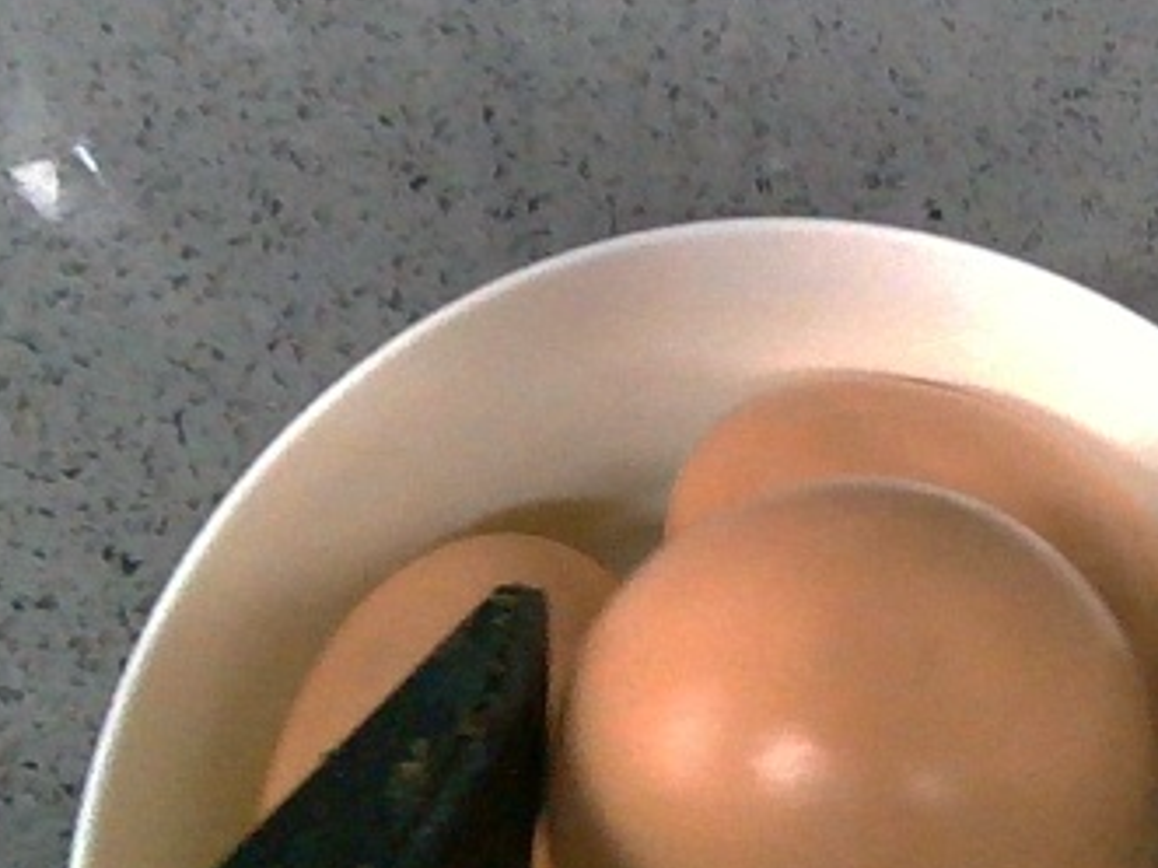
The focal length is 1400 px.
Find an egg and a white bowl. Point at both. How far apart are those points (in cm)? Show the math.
Egg: pixel (848, 796), depth ≈ 8.3 cm
White bowl: pixel (533, 337), depth ≈ 13.6 cm
Gap in the image plane ≈ 3.8 cm
Depth gap = 13.6 − 8.3 = 5.3 cm
Total distance = √(gap in the image plane² + depth gap²) = √(3.8² + 5.3²) = 6.5 cm
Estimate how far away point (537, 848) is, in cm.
9.6
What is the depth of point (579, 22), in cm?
21.3
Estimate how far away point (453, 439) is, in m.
0.134
